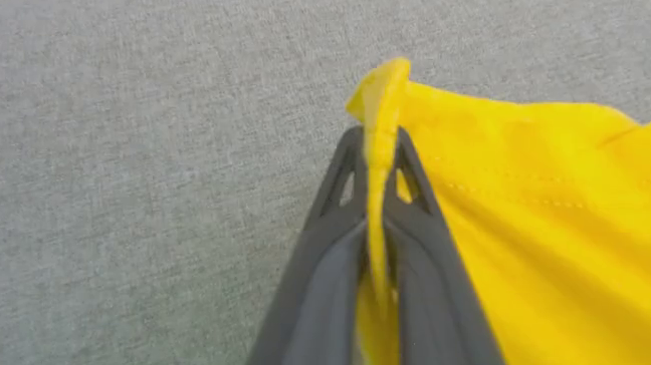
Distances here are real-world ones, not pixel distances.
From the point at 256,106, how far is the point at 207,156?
0.024 meters

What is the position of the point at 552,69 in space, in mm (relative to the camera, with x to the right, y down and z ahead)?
(83, -41, 170)

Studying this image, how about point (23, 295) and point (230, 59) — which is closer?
point (23, 295)

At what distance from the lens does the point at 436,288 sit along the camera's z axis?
70mm

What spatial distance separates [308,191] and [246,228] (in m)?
0.021

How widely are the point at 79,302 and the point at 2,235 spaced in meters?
0.033

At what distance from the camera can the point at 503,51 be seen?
174 millimetres

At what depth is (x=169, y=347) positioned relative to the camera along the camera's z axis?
13.9 cm

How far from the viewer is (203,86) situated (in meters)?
0.170

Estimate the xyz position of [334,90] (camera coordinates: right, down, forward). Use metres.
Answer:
(0.003, -0.032, 0.168)

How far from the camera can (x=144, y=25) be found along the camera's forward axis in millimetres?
183

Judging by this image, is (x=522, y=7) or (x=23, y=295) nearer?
(x=23, y=295)

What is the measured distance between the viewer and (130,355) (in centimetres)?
13.8

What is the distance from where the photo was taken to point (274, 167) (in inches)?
6.18

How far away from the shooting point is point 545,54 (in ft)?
0.567

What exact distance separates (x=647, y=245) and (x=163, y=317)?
137mm

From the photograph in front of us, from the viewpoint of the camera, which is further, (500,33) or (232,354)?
(500,33)

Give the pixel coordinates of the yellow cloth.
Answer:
(622, 284)
